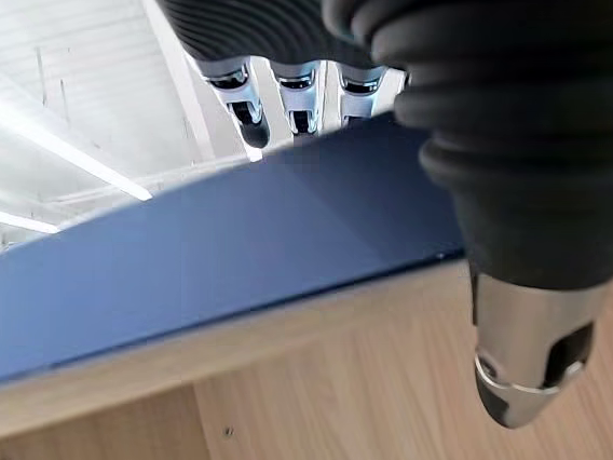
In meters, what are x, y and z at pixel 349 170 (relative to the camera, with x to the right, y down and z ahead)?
(0.012, -0.017, 0.097)

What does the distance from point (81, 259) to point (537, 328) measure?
0.120m

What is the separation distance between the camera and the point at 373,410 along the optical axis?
0.408 metres

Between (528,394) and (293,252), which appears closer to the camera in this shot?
(528,394)

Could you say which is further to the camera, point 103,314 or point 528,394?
point 103,314

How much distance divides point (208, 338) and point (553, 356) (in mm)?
83

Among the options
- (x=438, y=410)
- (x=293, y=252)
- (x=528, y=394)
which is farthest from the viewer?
(x=438, y=410)

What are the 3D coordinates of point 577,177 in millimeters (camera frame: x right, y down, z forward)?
(37, -7, 44)

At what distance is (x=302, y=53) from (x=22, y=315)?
0.108 metres

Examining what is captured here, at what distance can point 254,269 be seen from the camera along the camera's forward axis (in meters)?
0.092

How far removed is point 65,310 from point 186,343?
0.118ft

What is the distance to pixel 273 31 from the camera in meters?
0.077

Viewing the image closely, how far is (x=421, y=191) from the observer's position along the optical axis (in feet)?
0.290

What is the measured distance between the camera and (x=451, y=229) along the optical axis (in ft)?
0.268

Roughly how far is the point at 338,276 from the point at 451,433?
429 mm

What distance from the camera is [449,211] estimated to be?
0.084 metres

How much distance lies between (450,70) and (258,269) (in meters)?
0.064

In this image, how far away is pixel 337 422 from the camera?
40.7cm

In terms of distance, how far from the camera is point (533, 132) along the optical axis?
0.147ft

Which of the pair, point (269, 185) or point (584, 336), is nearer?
point (584, 336)

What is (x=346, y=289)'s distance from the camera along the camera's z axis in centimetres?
8.6

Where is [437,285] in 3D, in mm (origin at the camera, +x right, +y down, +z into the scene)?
(38, 16, 96)

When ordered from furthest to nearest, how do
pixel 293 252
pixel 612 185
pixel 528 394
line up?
pixel 293 252
pixel 528 394
pixel 612 185
